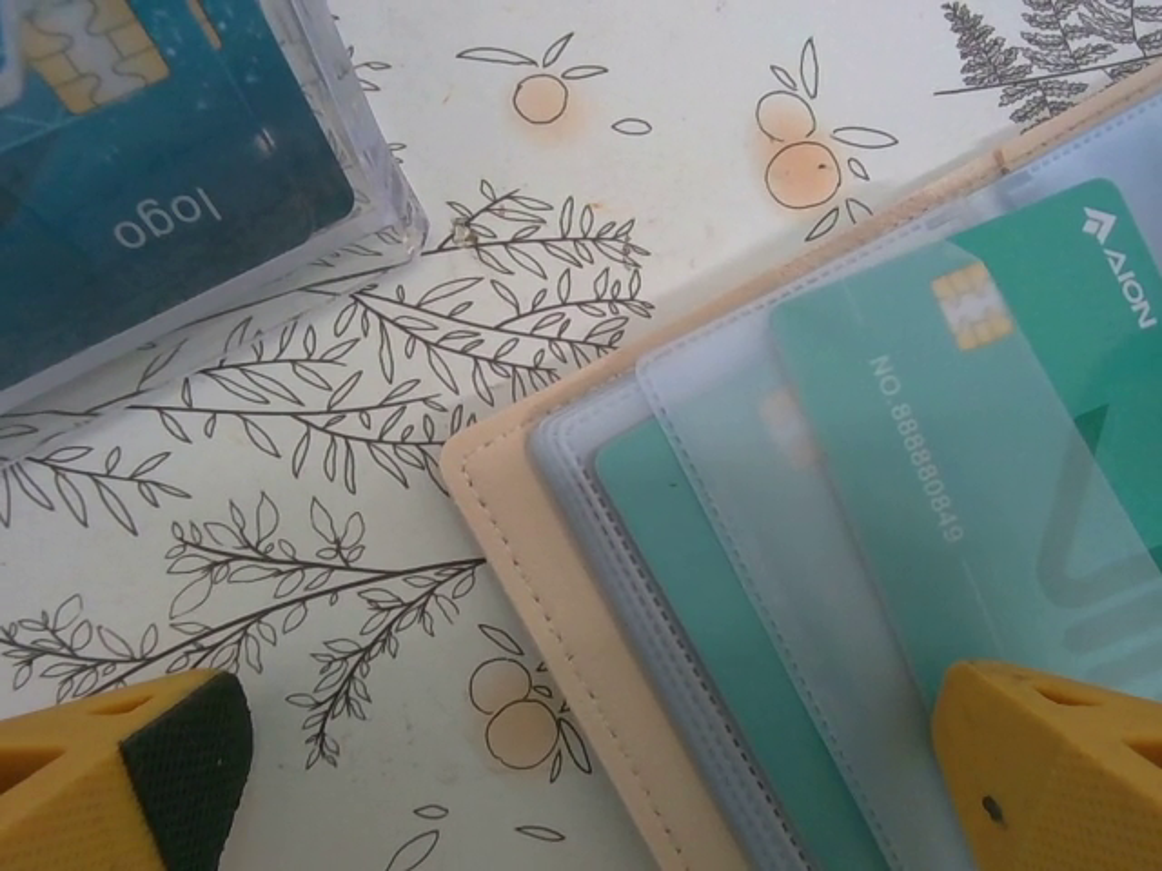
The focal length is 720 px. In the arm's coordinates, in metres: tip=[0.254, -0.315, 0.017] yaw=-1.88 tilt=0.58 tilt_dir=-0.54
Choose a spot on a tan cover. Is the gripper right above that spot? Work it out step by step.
Tan cover: pixel (514, 518)
Where the gripper would land: (584, 696)
Offset right in the image: about -0.009 m
Offset up in the image: about 0.024 m
Image right, in the arm's axes = (cos(yaw), sin(yaw)) = (cos(-1.88), sin(-1.88)) = (-0.304, -0.953)
Image up, in the arm's axes = (-sin(yaw), cos(yaw)) = (0.953, -0.304)
Move = offset right * image right + offset up * image up = -0.009 * (-0.304, -0.953) + 0.024 * (0.953, -0.304) = (0.026, 0.001) m
Target = tip + move = (0.254, -0.315) + (0.026, 0.001) = (0.280, -0.314) m
Length of the move = sqrt(0.026^2 + 0.001^2) = 0.026 m
Lined up (within 0.02 m)? 0.026 >= 0.02, so no
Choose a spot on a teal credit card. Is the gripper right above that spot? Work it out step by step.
Teal credit card: pixel (974, 376)
Where the gripper would land: (584, 696)
Offset right in the image: about 0.055 m
Offset up in the image: about 0.043 m
Image right, in the arm's axes = (cos(yaw), sin(yaw)) = (cos(-1.88), sin(-1.88)) = (-0.304, -0.953)
Image up, in the arm's axes = (-sin(yaw), cos(yaw)) = (0.953, -0.304)
Move = offset right * image right + offset up * image up = 0.055 * (-0.304, -0.953) + 0.043 * (0.953, -0.304) = (0.024, -0.065) m
Target = tip + move = (0.254, -0.315) + (0.024, -0.065) = (0.278, -0.380) m
Length of the move = sqrt(0.024^2 + (-0.065)^2) = 0.069 m
Lined up (within 0.02 m)? 0.069 >= 0.02, so no
